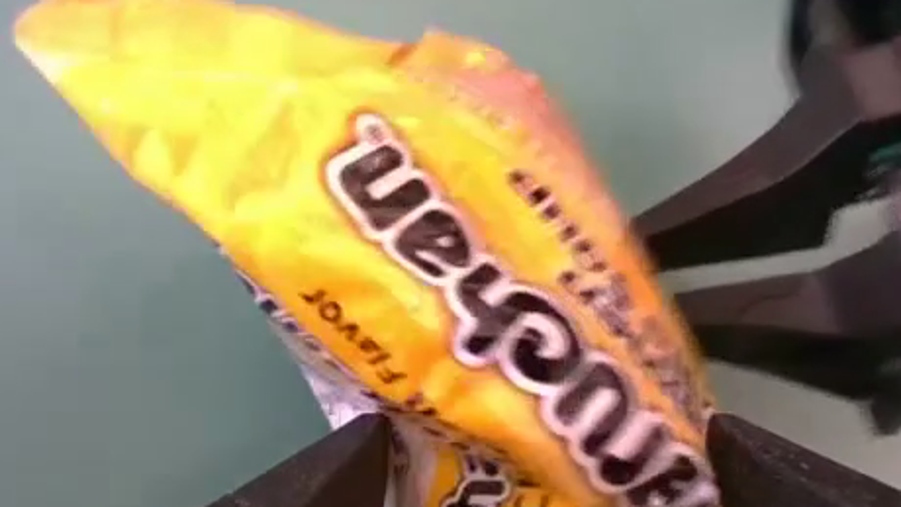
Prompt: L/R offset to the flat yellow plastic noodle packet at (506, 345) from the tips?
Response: 0.8 centimetres left.

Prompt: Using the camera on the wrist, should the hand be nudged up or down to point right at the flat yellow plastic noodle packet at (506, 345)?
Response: Up.

